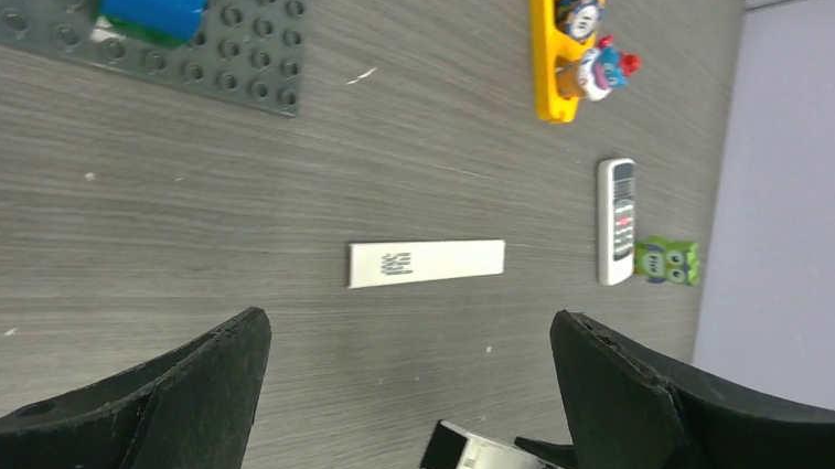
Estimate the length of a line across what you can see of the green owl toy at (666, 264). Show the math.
Real size ≈ 4.7 cm
Edge pixels: (666, 280), (668, 240)
Size in the image = sqrt((668 - 666)^2 + (280 - 240)^2) = 40 px
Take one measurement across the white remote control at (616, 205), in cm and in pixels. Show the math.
Real size ≈ 13.4 cm
Edge pixels: (616, 159), (616, 284)
Size in the image = 284 - 159 = 125 px
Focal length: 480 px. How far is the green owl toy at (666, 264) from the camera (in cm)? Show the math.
Distance from the camera = focal length * real size / size in the image = 480 * 4.7 / 40 = 56.4 cm
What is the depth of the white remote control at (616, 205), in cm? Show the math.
Distance from the camera = focal length * real size / size in the image = 480 * 13.4 / 125 = 51.5 cm
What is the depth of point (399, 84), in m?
0.32
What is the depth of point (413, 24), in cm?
31.8
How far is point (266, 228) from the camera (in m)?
0.27
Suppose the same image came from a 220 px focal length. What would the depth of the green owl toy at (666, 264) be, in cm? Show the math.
Distance from the camera = focal length * real size / size in the image = 220 * 4.7 / 40 = 25.9 cm
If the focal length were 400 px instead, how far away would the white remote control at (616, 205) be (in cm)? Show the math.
Distance from the camera = focal length * real size / size in the image = 400 * 13.4 / 125 = 42.9 cm
